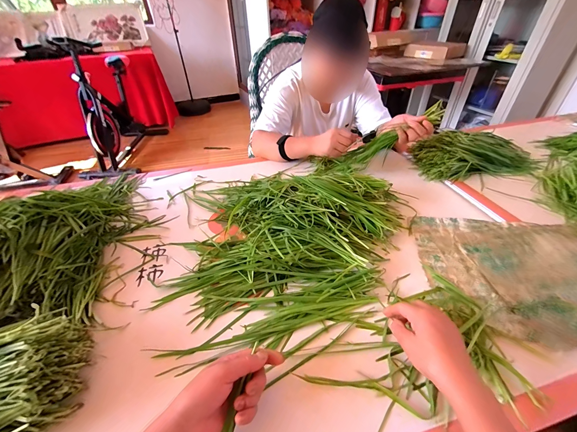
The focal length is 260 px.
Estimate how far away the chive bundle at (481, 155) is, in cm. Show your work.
Edges: (413, 164), (529, 153)
Actual span ≈ 33.3 cm
Apparent span = √((529 - 413)² + (164 - 153)²) = 117 px
Distance = focal length · actual span / apparent span = 260 · 33.3 / 117 = 74.0 cm
